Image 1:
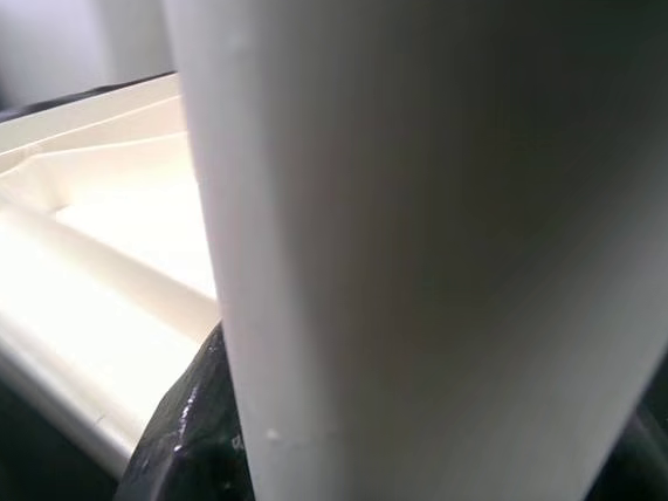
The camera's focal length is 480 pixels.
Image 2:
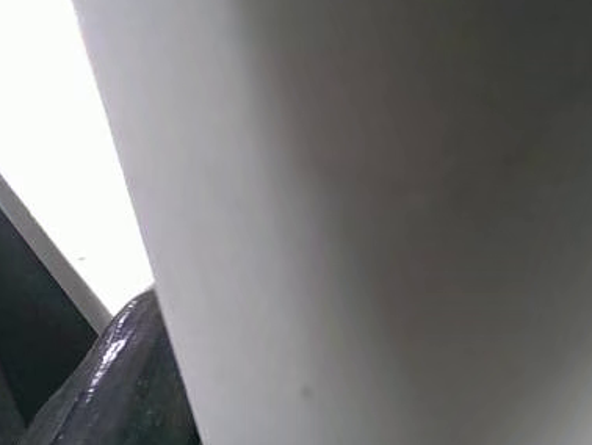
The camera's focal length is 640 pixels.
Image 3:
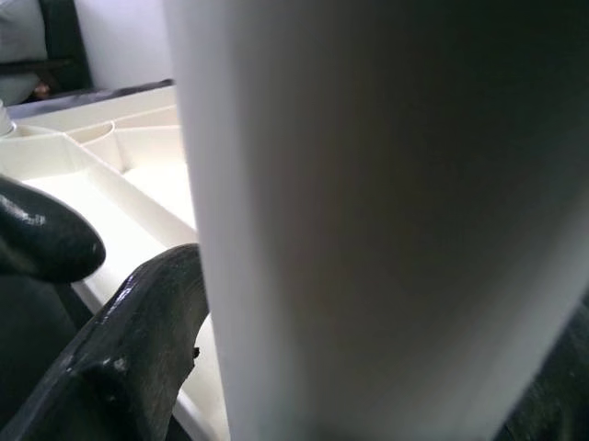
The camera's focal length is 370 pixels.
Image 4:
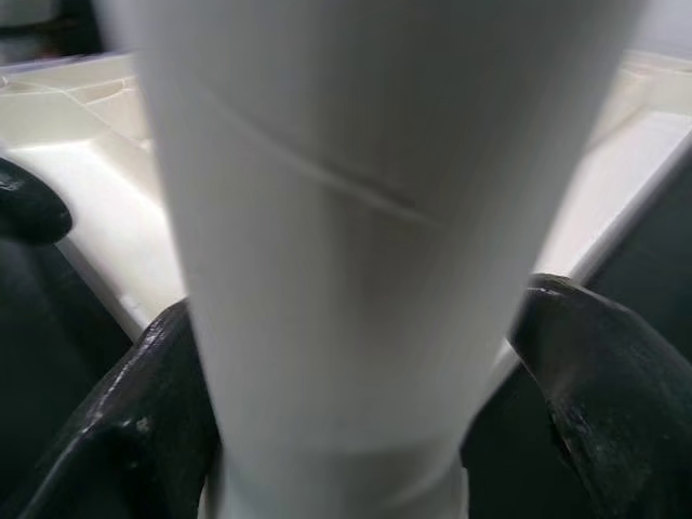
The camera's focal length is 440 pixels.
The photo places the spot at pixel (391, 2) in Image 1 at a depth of 4.2 cm.
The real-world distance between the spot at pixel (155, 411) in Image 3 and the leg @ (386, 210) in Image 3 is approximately 4.9 cm.
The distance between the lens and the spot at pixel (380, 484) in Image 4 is 6.1 cm.
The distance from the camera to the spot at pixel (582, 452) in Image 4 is 7.1 cm.
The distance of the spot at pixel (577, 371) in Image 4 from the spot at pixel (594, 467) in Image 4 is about 1.5 cm.
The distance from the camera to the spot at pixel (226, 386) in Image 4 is 6.2 cm.
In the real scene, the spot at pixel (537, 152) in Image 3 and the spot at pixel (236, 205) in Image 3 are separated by 3.8 cm, point to point.
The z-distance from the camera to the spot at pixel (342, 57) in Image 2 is 4.5 cm.
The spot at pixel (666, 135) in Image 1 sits 4.7 cm from the camera.
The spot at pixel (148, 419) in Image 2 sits 6.2 cm from the camera.
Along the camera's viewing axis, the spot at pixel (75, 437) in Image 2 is 6.0 cm out.
